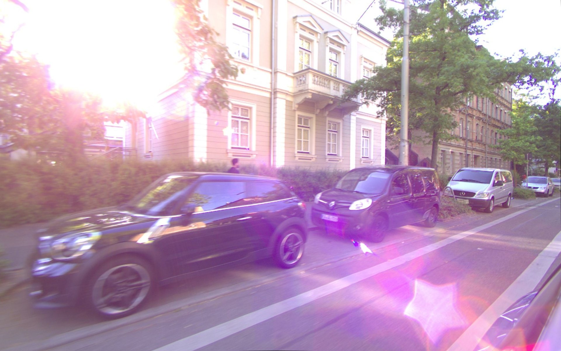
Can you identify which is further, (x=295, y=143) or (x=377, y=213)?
(x=295, y=143)

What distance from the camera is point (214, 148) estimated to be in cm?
1139

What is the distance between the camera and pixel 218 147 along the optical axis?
11.5 meters

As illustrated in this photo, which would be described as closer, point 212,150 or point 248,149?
point 212,150

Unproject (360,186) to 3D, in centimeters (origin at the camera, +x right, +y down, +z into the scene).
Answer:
(258, 42, 894)

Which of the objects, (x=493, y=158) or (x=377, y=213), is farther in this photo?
(x=493, y=158)

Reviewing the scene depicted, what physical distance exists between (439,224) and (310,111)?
7877 mm

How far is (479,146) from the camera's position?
31.8 metres

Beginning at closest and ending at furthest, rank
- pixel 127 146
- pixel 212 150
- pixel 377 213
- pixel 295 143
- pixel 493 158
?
1. pixel 377 213
2. pixel 212 150
3. pixel 295 143
4. pixel 127 146
5. pixel 493 158

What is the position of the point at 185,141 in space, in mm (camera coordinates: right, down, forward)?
(-3659, -1193, 11583)

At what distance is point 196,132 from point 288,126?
4.57 metres

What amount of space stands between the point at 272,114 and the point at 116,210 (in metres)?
9.92

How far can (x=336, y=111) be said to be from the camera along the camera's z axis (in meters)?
15.9

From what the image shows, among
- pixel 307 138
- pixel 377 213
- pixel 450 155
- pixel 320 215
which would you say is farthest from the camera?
pixel 450 155

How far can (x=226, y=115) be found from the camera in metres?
11.7

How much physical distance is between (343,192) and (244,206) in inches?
149

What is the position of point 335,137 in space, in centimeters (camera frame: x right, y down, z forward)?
(333, -190, 1634)

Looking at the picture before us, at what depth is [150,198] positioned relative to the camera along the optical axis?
386 centimetres

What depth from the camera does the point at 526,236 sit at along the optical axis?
7.28 m

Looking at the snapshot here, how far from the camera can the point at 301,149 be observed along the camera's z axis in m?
14.5

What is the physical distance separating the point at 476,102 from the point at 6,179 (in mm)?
38183

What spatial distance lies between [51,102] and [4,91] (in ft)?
4.46

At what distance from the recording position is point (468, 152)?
99.0ft
